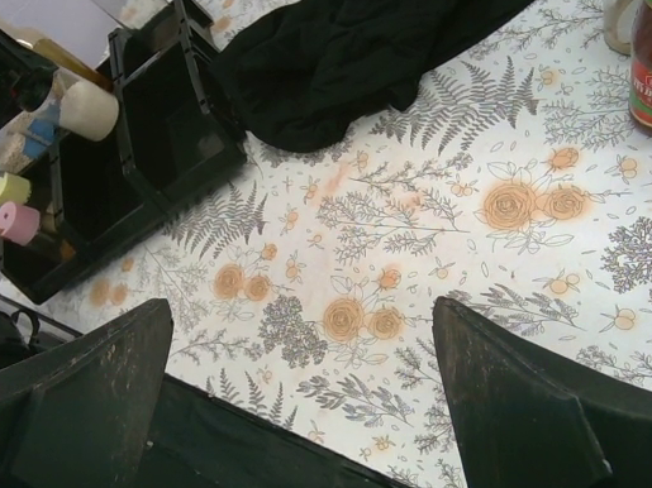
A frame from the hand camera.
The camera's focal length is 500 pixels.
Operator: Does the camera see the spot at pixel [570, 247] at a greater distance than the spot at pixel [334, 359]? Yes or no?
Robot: No
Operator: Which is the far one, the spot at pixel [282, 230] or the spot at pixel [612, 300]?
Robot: The spot at pixel [282, 230]
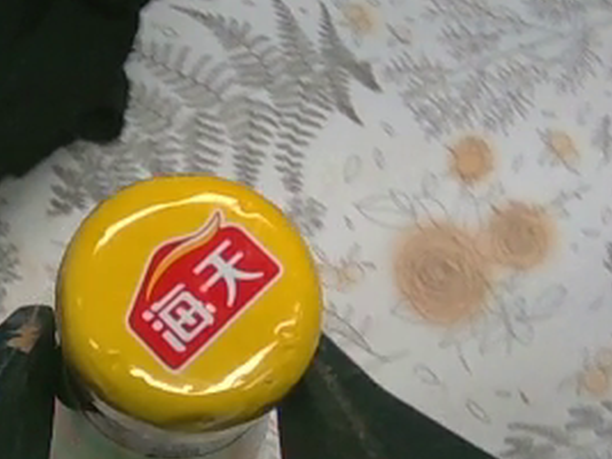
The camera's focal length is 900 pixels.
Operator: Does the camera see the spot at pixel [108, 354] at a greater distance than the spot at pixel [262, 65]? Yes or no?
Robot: No
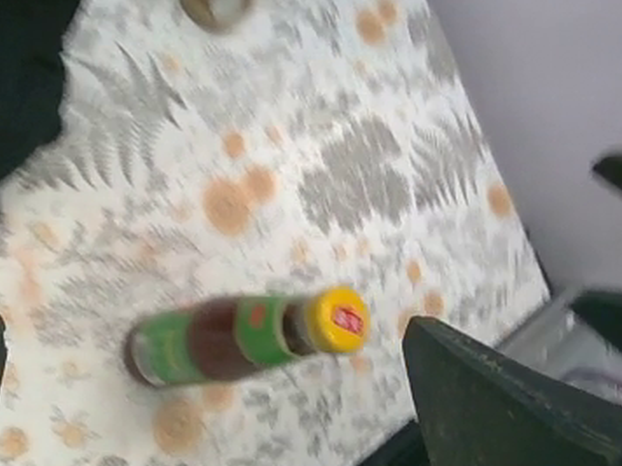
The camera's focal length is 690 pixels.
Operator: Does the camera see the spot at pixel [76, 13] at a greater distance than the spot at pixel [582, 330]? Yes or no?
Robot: No
